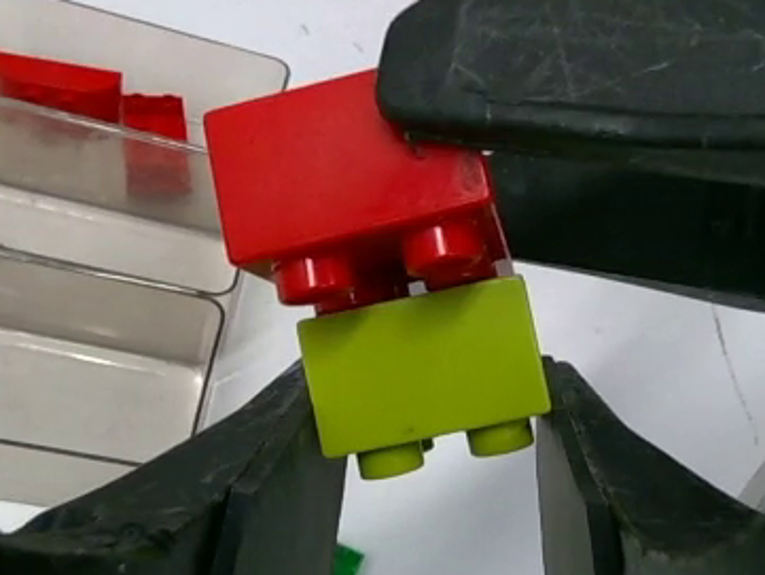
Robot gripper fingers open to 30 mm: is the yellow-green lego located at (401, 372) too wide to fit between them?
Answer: No.
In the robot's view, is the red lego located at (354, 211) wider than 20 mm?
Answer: Yes.
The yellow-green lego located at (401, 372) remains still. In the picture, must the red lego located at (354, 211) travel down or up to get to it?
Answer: Down.
